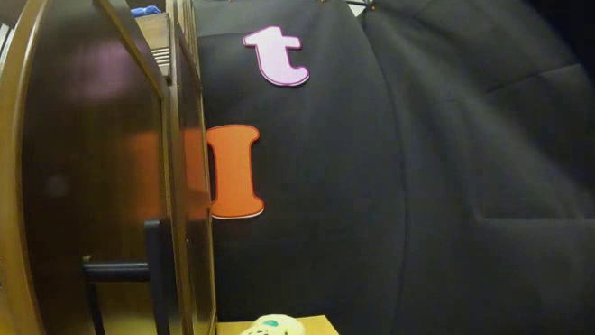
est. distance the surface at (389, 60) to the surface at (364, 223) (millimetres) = 691
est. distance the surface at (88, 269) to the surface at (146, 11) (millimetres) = 460
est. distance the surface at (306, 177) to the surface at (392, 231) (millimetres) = 357
